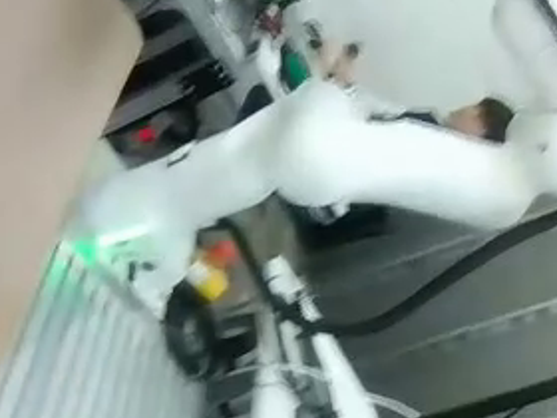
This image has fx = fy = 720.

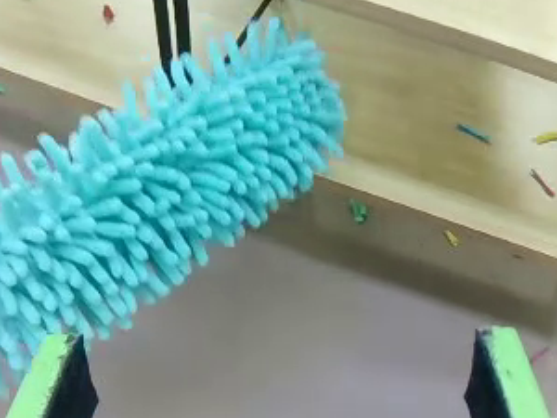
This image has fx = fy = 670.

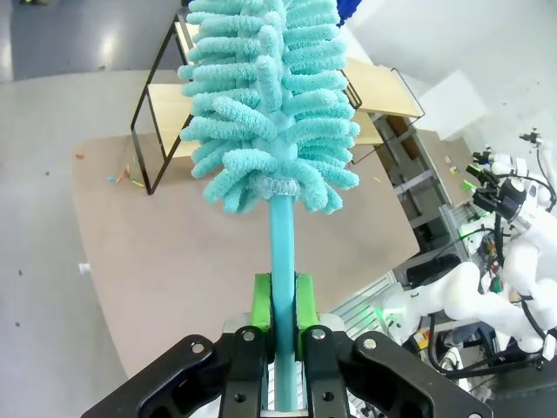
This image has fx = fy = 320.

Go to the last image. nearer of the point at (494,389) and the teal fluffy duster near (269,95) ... the teal fluffy duster near (269,95)
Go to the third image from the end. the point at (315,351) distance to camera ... 1.4 m
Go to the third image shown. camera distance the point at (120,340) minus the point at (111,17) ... -1.3 m
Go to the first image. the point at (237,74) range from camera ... 2.1 m
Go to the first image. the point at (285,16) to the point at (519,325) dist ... 1.8 m
